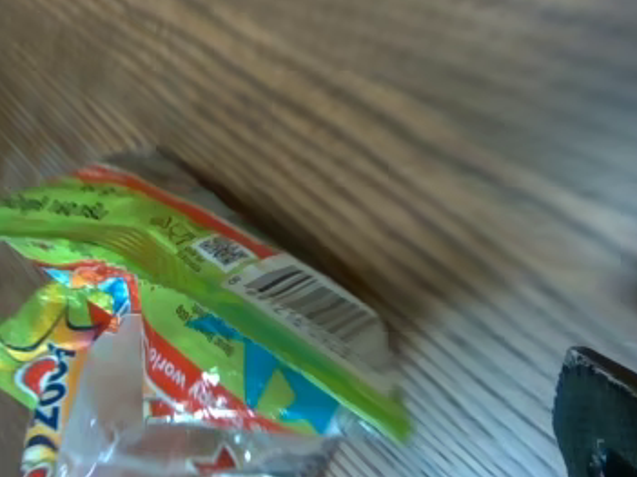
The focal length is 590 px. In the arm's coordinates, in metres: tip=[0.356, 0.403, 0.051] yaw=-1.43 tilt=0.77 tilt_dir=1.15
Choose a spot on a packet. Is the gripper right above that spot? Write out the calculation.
Packet: at (104, 218)
Going straight down, the gripper lands at: (420, 302)
Error right in the picture ≈ -0.067 m
Error up in the picture ≈ 0.018 m
Picture right, in the arm's axes = (cos(yaw), sin(yaw)) = (cos(-1.43), sin(-1.43)) = (0.140, -0.990)
Picture up, in the arm's axes = (-sin(yaw), cos(yaw)) = (0.990, 0.140)
Move = error right * picture right + error up * picture up = -0.067 * (0.140, -0.990) + 0.018 * (0.990, 0.140) = (0.008, 0.069) m
Target = tip + move = (0.356, 0.403) + (0.008, 0.069) = (0.364, 0.472) m
Length of the move = sqrt(0.008^2 + 0.069^2) = 0.069 m
Lined up (within 0.02 m)? 0.069 >= 0.02, so no
